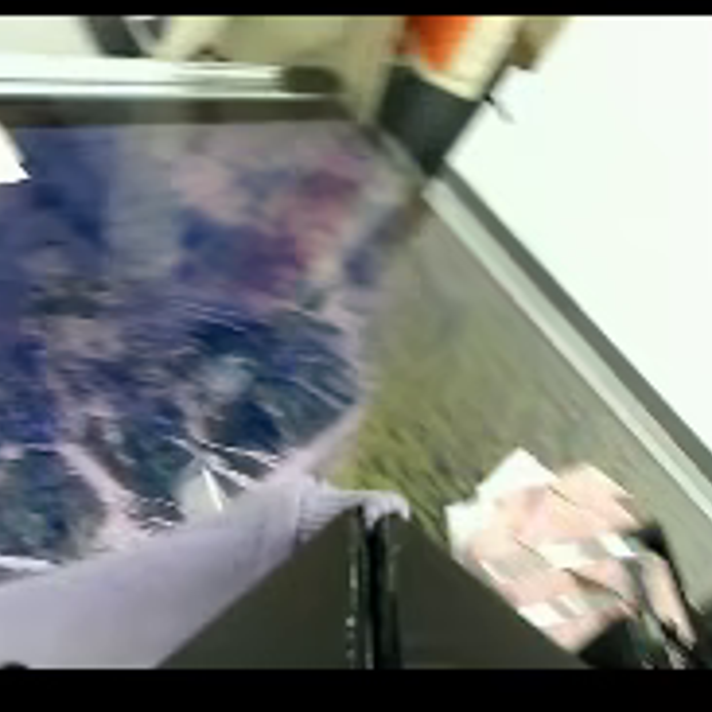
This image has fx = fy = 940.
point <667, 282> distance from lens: 151 cm.
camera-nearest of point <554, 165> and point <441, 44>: Point <441, 44>.
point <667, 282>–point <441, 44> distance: 74 cm.
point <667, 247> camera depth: 149 cm.
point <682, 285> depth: 150 cm.
